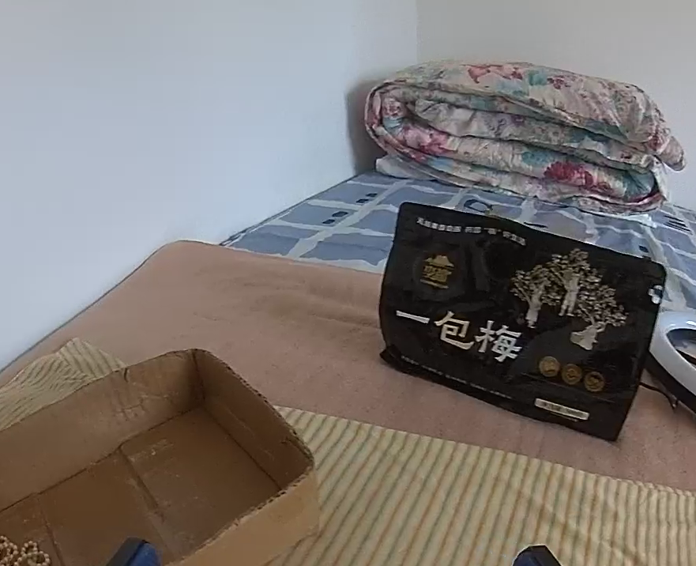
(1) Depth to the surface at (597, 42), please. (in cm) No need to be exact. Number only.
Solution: 124
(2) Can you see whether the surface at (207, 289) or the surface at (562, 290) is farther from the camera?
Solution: surface at (207, 289)
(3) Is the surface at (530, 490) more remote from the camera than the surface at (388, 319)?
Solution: No.
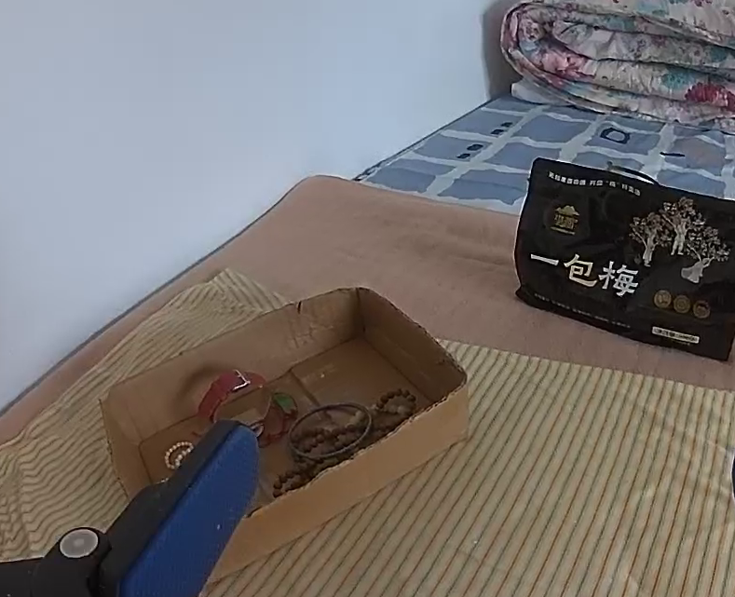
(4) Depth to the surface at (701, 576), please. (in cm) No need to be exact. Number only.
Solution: 30
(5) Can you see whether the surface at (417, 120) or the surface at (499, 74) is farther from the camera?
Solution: surface at (499, 74)
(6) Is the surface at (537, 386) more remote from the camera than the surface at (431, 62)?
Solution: No.
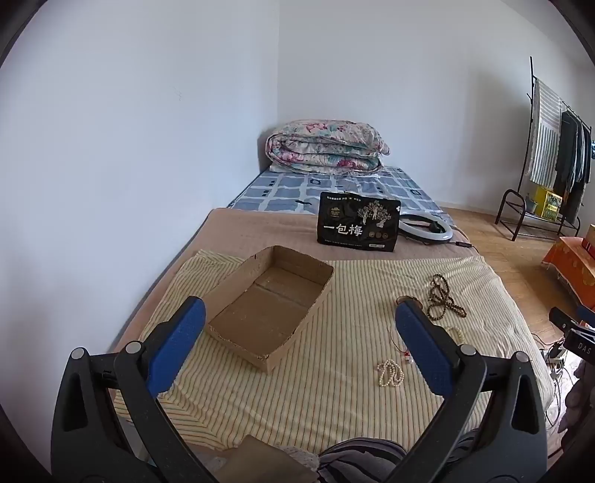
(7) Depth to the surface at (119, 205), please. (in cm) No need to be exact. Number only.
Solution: 37
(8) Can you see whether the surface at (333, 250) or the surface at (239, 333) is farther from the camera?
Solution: surface at (333, 250)
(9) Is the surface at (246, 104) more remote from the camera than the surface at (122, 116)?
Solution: Yes.
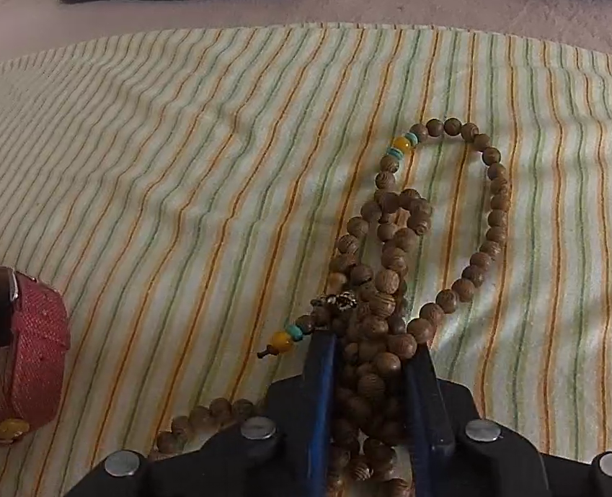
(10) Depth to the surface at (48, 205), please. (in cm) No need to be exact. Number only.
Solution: 17
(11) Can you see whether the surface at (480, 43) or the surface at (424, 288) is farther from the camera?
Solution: surface at (480, 43)
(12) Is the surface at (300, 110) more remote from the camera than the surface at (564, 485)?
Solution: Yes.
